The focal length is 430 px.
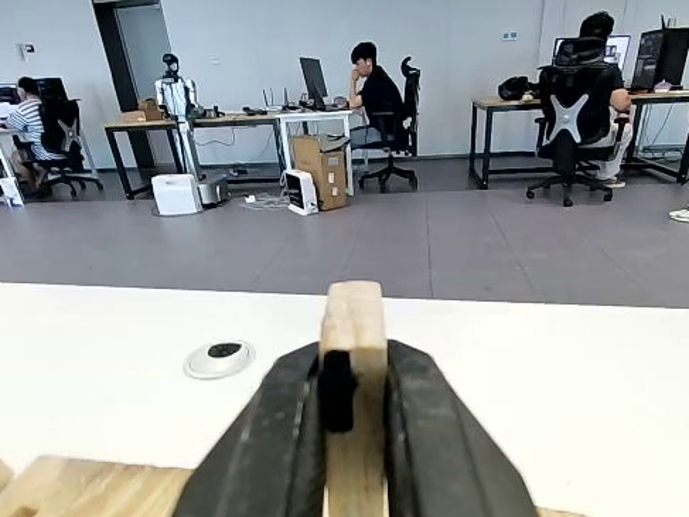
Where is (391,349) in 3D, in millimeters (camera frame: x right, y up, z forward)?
(9, -18, 85)

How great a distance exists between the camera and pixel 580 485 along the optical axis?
223 mm

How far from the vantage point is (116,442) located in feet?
0.955

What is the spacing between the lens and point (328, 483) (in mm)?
85

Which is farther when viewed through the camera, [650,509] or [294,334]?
[294,334]

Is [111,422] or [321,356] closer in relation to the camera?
[321,356]

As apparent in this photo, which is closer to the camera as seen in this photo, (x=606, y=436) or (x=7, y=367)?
(x=606, y=436)

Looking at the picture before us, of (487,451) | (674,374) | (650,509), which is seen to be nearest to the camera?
(487,451)

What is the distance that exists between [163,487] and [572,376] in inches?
11.05

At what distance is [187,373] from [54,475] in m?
0.137

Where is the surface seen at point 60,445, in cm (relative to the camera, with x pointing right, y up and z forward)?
(-19.5, -12.8, 29.4)

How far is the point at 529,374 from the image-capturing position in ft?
1.031

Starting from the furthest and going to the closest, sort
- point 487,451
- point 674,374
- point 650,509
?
point 674,374 → point 650,509 → point 487,451

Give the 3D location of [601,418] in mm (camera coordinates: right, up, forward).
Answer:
(170, -105, 266)

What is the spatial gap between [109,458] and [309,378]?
0.267 meters

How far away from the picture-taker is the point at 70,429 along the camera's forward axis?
0.311 metres

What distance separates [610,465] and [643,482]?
0.68 inches

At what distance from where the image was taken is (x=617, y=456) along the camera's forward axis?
0.238 m

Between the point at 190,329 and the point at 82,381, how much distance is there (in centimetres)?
9.7

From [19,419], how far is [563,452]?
38.9cm

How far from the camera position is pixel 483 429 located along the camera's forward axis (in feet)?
0.212

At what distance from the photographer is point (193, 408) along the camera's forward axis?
0.316 meters

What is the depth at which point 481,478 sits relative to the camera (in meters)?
0.055
